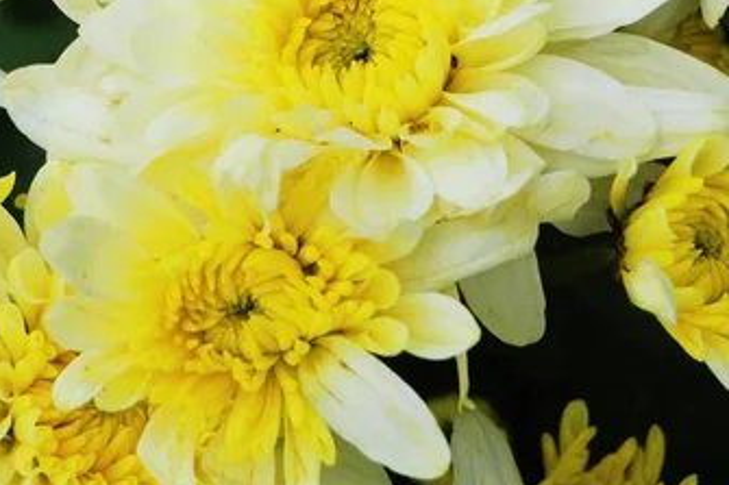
The span of the white petal @ column 375, row 409 from edge to edge is 0.9cm.
The distance from the camera to the white petal @ column 375, row 409 is 35.3cm.
The longest side of the yellow flower center @ column 266, row 299 is approximately 2.7cm.
